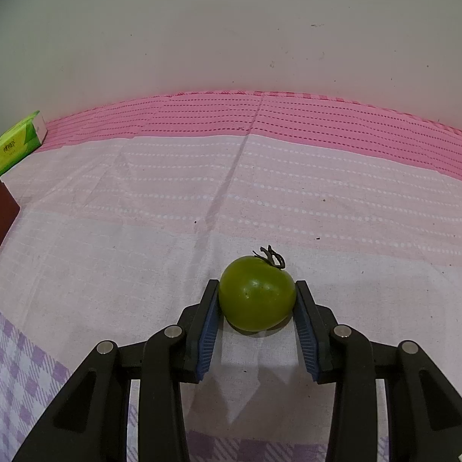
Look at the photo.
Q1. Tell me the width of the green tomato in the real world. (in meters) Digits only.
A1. 0.035

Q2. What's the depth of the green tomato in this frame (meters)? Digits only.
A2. 0.097

